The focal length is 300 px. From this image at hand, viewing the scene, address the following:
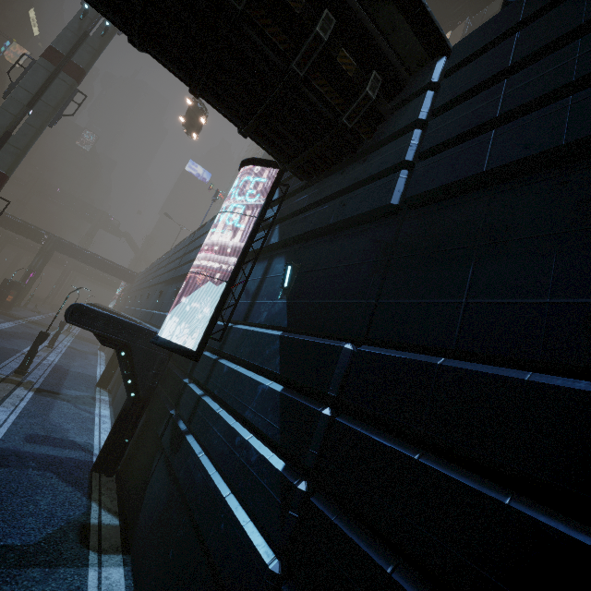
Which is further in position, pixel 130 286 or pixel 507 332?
pixel 130 286

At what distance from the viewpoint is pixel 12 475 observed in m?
8.22

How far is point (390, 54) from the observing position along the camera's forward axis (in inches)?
231

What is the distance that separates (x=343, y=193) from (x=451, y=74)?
2731 mm

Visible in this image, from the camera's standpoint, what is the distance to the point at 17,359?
1895 centimetres

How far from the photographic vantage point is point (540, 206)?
3174 millimetres

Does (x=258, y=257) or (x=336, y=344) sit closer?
(x=336, y=344)

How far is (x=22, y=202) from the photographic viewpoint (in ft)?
257

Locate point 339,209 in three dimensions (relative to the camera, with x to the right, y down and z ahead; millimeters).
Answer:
(911, -1794, 6141)

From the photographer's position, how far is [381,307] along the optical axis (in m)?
4.30

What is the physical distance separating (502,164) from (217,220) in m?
14.6

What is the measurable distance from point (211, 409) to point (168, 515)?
7.95ft

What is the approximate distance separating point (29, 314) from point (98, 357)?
22.4 meters

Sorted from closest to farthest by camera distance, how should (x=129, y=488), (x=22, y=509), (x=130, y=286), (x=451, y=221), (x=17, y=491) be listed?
(x=451, y=221), (x=22, y=509), (x=17, y=491), (x=129, y=488), (x=130, y=286)

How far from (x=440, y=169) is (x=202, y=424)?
673 centimetres

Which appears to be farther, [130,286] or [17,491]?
[130,286]

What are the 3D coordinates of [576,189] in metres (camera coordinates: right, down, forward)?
(2.82, -1.06, 2.97)

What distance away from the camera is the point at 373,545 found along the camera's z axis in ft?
9.27

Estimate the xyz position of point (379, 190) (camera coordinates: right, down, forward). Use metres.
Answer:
(1.50, -1.88, 5.30)

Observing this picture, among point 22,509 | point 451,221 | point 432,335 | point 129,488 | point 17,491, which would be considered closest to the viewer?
point 432,335

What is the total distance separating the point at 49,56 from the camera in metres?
19.3

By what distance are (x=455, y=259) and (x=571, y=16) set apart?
3.40 metres

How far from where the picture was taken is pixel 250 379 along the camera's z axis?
586cm
